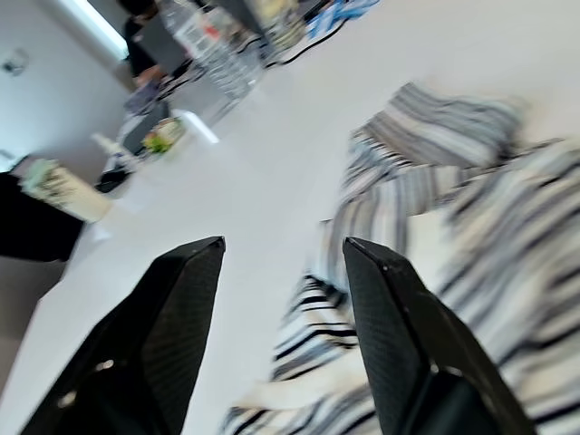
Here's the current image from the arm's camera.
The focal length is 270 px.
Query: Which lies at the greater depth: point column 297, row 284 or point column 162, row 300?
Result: point column 297, row 284
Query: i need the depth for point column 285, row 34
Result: 57.1 centimetres
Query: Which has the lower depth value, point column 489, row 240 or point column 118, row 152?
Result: point column 489, row 240
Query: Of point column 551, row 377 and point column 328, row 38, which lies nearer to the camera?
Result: point column 551, row 377
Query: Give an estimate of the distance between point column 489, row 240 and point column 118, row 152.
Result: 78.8 centimetres
